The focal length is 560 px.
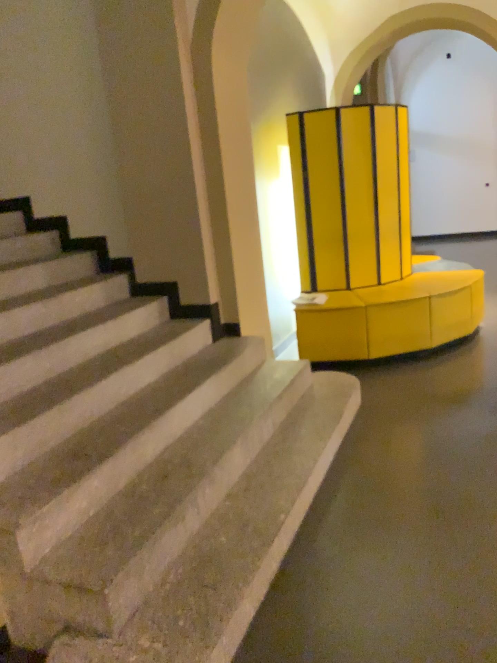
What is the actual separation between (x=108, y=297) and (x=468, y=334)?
9.49 ft

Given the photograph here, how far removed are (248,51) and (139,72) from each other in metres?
1.04

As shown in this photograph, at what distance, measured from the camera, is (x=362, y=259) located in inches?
181

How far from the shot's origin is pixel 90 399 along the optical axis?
2.52 m

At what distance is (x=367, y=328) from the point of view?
163 inches

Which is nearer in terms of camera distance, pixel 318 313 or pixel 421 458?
pixel 421 458

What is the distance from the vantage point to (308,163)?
4.47m

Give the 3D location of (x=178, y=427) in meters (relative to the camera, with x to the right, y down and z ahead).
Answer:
(-0.32, 0.48, 2.59)

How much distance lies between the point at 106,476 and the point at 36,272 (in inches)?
67.8

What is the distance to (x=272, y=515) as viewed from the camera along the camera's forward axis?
7.21 ft

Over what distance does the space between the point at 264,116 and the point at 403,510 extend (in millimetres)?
3254

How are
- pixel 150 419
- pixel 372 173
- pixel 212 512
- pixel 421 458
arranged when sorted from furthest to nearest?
pixel 372 173 → pixel 421 458 → pixel 150 419 → pixel 212 512

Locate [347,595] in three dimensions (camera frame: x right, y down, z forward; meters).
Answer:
(0.34, 0.93, 1.92)

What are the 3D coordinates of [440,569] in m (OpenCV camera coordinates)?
(0.69, 0.88, 2.00)

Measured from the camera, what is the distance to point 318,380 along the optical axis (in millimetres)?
3609

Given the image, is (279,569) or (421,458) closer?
(279,569)

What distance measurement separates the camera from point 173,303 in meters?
3.63

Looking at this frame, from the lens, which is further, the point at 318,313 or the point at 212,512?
the point at 318,313

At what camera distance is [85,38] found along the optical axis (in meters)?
3.55

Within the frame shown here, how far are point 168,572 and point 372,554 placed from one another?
30.5 inches

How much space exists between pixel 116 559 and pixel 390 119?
3.95 meters

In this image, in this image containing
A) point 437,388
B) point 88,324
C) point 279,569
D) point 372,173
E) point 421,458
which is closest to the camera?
point 279,569

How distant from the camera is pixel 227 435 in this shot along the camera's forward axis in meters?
2.58
